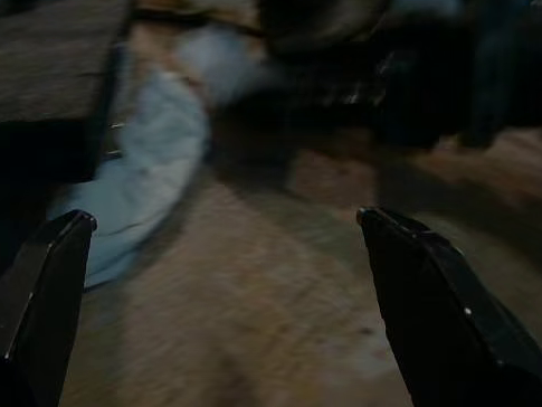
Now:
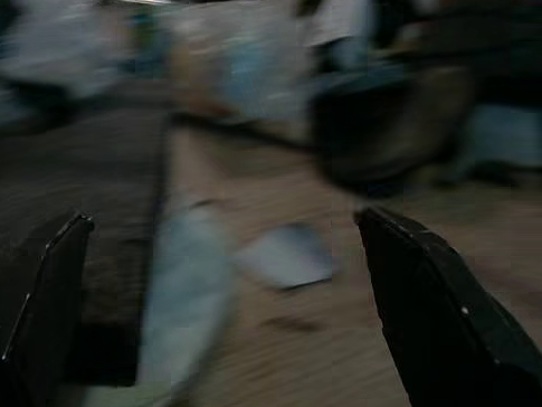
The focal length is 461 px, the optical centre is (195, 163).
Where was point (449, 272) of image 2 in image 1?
on the gripper
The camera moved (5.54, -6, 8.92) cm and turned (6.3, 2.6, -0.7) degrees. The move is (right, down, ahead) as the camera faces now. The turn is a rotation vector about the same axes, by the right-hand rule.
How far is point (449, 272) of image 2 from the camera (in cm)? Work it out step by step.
Match in image 1: it moves with the camera, so can't triangulate
Depth ≈ 7.6 cm
